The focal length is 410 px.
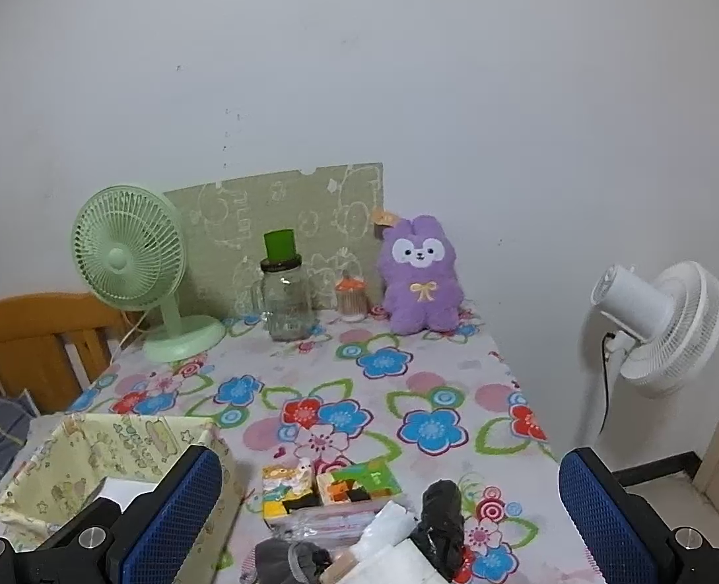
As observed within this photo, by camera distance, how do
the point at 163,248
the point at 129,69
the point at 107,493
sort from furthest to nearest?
the point at 129,69, the point at 163,248, the point at 107,493

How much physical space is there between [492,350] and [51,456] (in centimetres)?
61.8

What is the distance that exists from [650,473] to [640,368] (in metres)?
0.752

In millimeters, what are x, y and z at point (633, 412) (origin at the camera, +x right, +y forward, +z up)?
(776, 928, -326)

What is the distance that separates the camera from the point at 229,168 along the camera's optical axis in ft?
2.468

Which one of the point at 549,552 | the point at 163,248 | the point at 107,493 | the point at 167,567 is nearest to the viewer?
the point at 167,567

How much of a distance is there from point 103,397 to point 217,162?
0.486 m

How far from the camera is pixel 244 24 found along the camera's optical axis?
0.650m

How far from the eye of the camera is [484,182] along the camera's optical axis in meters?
0.748

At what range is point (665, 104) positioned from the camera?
653 mm

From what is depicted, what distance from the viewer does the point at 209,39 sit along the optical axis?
2.160 ft

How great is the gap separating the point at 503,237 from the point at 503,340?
0.754 feet

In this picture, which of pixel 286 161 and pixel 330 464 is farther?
pixel 286 161

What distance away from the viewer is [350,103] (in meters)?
0.708

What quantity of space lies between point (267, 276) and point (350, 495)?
43.3cm

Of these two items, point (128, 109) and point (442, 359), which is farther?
point (128, 109)

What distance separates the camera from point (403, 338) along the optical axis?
0.676 metres

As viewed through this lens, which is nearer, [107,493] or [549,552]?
[549,552]

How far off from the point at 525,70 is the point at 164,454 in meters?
0.850

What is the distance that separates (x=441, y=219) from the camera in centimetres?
77.6

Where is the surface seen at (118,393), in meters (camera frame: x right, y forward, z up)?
(-0.410, 0.585, -0.159)

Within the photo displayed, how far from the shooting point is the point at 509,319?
2.749 ft

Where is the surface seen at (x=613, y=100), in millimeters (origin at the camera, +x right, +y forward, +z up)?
(518, 668, 422)
